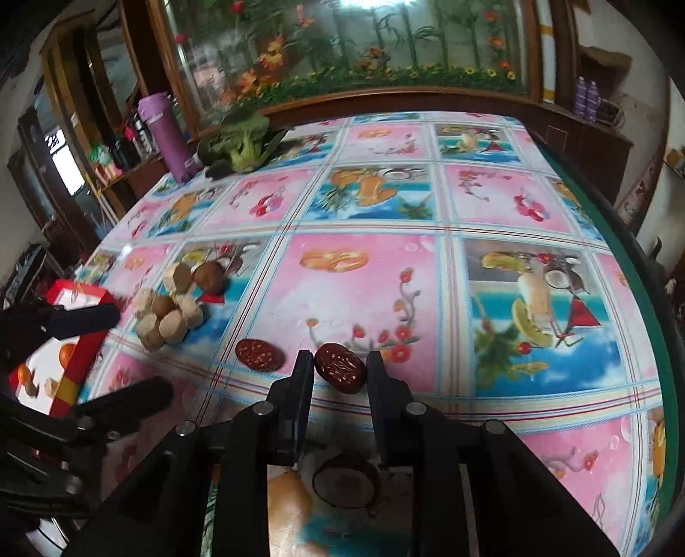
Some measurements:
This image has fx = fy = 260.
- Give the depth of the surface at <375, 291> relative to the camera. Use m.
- Roughly 0.177 m
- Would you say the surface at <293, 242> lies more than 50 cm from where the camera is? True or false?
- False
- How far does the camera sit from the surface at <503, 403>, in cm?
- Roughly 11.2 cm
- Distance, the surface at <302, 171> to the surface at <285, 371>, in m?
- Roughly 0.278 m
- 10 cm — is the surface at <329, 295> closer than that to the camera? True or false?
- False
